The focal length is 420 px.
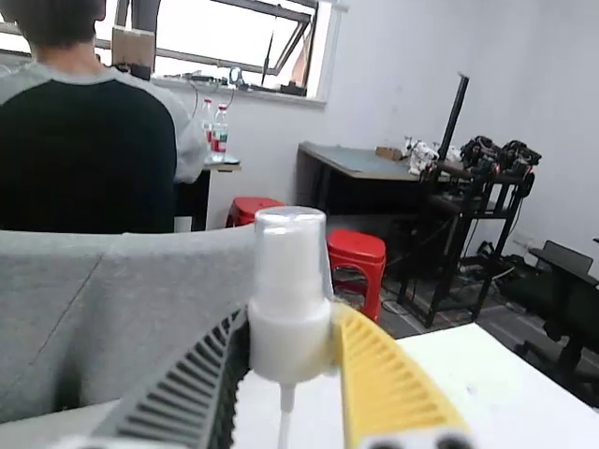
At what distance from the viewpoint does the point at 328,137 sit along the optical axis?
2.062 metres

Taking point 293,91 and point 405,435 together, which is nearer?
point 405,435

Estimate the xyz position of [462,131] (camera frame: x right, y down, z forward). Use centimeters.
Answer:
(93.9, -54.6, 245.1)

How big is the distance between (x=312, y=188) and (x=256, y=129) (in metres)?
0.423

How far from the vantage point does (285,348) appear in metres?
0.108

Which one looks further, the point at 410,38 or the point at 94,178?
the point at 410,38

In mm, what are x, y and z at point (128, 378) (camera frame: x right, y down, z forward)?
(-187, 166, 462)

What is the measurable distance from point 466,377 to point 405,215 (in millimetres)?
1660

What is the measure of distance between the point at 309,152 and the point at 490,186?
30.95 inches

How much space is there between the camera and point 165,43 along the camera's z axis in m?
1.624

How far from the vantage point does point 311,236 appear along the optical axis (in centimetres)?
10.5

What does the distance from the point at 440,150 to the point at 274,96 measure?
2.491 ft

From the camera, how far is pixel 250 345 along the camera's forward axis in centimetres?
11.5

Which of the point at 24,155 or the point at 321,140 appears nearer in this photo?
the point at 24,155

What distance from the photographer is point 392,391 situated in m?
0.085

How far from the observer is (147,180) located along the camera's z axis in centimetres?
65.2

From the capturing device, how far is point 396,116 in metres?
2.181

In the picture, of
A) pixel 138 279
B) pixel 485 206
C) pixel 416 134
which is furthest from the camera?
pixel 416 134

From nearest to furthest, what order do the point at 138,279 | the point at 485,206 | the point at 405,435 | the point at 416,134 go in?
1. the point at 405,435
2. the point at 138,279
3. the point at 485,206
4. the point at 416,134

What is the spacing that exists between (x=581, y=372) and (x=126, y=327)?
1.662 meters

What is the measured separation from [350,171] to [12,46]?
1.259m

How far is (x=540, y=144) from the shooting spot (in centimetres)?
215.0

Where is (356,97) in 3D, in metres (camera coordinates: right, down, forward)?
(0.269, -0.620, 2.047)
